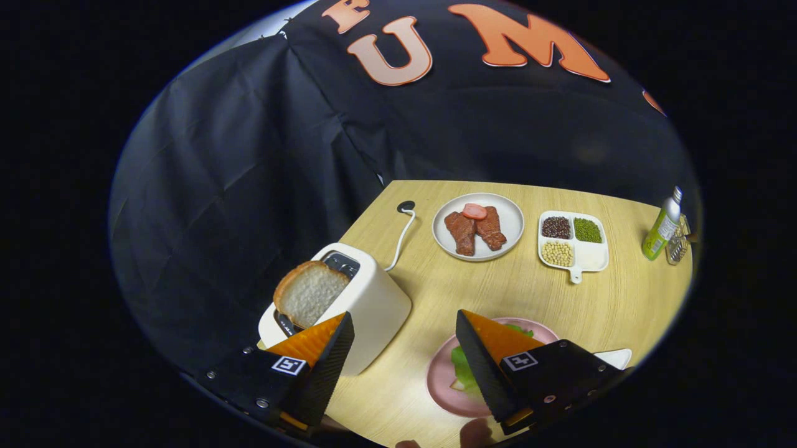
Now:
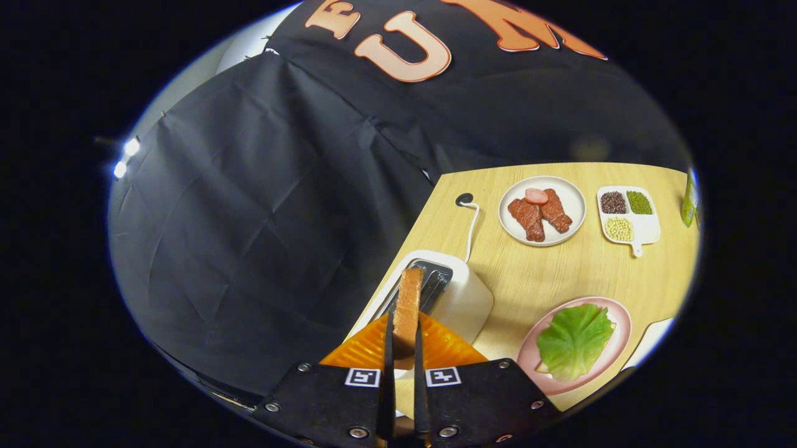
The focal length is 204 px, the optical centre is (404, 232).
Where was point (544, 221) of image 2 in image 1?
[477, 237]
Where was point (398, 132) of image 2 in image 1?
[362, 132]
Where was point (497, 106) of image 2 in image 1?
[463, 121]
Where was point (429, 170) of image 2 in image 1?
[384, 175]
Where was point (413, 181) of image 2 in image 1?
[366, 183]
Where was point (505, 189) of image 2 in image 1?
[446, 201]
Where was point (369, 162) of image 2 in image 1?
[327, 157]
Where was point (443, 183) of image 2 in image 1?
[390, 189]
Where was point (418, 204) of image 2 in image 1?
[364, 205]
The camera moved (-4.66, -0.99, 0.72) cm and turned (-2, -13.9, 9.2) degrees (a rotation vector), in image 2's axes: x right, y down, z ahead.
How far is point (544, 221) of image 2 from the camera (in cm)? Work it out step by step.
Same point in image 1: (477, 237)
Lens distortion: too large to triangulate
Depth ≈ 37.0 cm
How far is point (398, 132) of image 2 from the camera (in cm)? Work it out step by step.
Same point in image 1: (362, 132)
Lens distortion: too large to triangulate
Depth ≈ 86.5 cm
